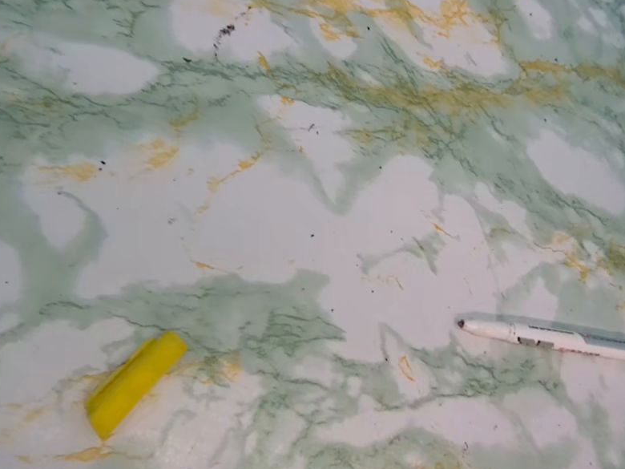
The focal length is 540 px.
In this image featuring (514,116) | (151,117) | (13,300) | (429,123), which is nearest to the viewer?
(13,300)

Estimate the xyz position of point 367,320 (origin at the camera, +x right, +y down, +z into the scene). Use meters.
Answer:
(0.027, 0.037, 0.252)

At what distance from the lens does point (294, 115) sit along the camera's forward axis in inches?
10.55

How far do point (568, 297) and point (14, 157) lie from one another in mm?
283

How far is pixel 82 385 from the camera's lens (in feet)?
0.68

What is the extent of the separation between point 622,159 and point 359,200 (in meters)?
0.20

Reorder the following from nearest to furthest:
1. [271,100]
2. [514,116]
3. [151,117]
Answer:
[151,117], [271,100], [514,116]

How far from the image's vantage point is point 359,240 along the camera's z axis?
0.859 ft

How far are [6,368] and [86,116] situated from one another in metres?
0.10

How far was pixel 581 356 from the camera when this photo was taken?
0.29 metres

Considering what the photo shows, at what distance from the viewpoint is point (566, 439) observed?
27.4 centimetres

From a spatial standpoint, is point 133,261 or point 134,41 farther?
point 134,41

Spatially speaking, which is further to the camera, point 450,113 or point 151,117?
point 450,113

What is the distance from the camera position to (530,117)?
12.83 inches

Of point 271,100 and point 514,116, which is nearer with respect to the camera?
point 271,100

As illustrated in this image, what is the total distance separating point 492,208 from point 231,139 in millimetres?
148

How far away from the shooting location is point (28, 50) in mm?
232

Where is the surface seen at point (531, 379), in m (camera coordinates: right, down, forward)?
(0.117, 0.071, 0.276)

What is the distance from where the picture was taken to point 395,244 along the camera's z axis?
0.881ft

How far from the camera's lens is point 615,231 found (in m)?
0.33

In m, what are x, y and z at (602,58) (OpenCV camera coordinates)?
(0.206, -0.117, 0.368)

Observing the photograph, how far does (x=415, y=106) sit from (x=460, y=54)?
5.2 centimetres

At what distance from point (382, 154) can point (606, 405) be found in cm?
18.1
